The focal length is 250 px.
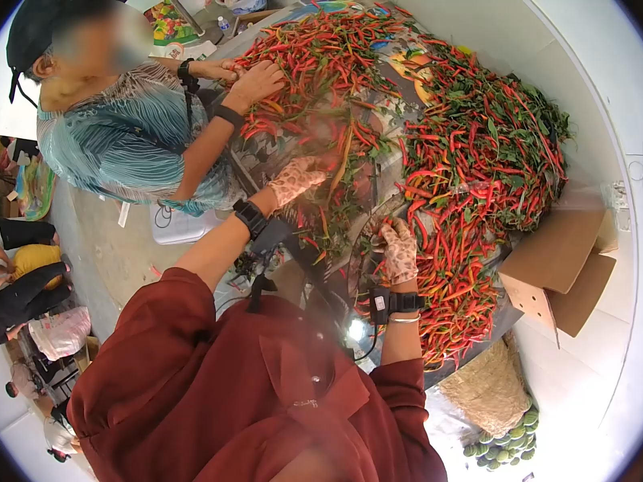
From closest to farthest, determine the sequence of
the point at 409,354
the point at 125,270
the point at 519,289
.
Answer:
the point at 409,354, the point at 519,289, the point at 125,270

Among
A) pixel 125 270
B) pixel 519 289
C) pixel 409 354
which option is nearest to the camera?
pixel 409 354

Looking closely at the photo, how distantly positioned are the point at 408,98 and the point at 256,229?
0.479 m

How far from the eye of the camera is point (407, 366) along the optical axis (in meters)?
0.363

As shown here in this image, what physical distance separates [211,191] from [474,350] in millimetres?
866

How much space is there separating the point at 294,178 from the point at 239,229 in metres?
0.132

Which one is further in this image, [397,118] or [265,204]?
[397,118]

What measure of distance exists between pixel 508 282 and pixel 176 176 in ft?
2.553

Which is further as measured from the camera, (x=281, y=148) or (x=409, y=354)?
(x=281, y=148)

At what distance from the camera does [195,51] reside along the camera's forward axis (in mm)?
840

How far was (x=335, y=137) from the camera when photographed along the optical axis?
531 mm

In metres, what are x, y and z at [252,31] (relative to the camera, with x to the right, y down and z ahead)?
(-0.208, -0.631, 0.520)

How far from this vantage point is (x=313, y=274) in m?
0.581

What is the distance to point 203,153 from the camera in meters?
0.391

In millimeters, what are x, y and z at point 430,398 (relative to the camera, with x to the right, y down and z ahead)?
(718, 1049, 1274)

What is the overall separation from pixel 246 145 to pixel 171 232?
0.536m

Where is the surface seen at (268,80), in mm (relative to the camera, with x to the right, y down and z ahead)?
(-111, -340, 434)

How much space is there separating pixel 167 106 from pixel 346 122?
400mm

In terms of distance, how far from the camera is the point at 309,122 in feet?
1.756

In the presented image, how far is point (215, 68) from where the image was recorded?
1.404ft

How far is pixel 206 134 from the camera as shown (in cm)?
39.0

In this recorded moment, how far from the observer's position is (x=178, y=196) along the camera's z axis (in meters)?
0.399
